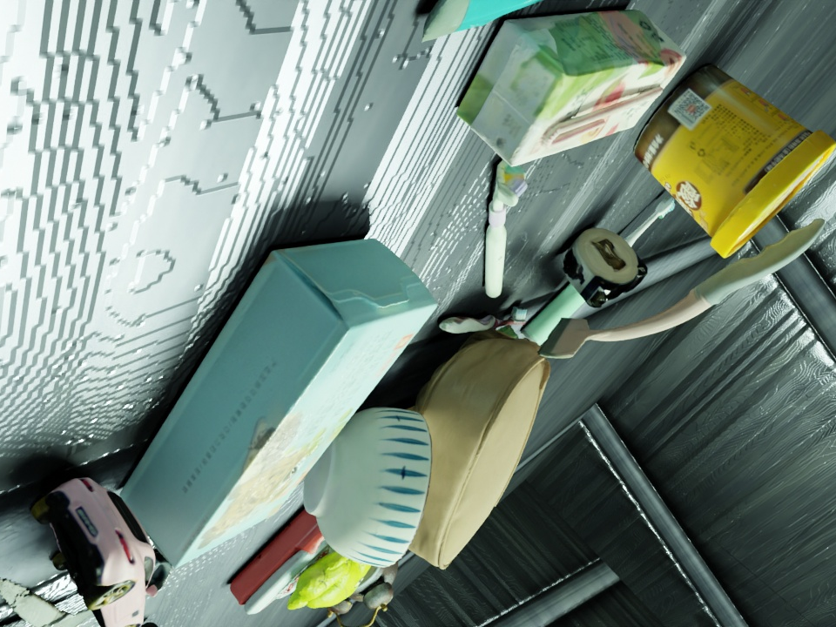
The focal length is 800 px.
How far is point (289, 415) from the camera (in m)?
0.362
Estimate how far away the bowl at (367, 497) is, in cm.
58.6
